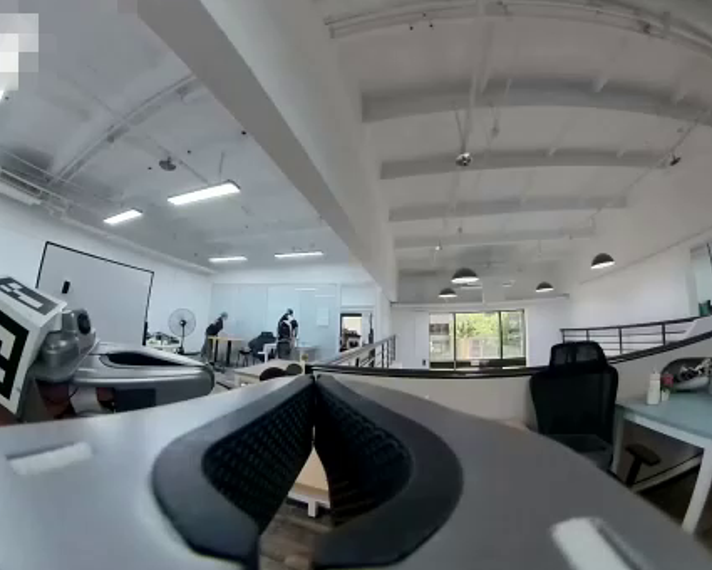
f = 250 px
Q: What distance separates the point at (245, 111) from the camera, in meters? Leave out the unit.
A: 0.90
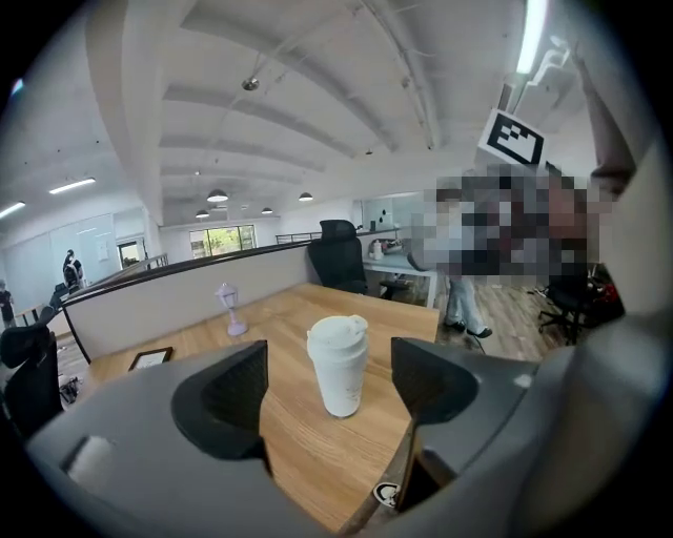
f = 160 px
Q: What distance separates the point at (242, 292) from the camera, in meters? Leave out the unit.
A: 0.73
